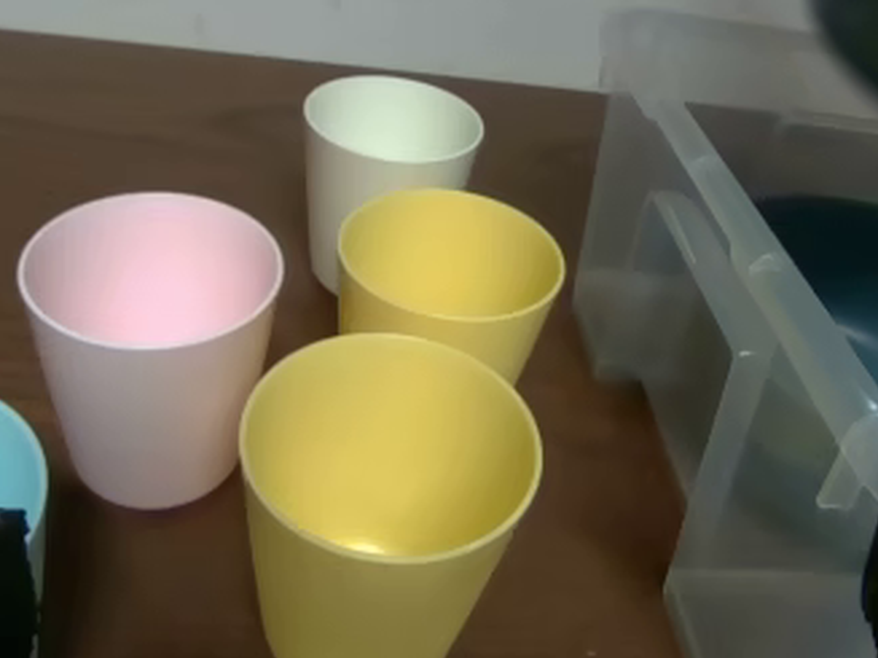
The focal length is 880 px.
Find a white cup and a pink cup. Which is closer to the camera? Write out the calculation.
White cup: pixel (393, 130), depth ~ 39.0 cm
Pink cup: pixel (149, 275), depth ~ 29.5 cm
Depths: 29.5 < 39.0
Closer: pink cup
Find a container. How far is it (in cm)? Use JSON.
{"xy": [793, 452], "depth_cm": 19.7}
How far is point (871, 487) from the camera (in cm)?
16.1
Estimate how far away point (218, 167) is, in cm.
46.6
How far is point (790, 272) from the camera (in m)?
0.21
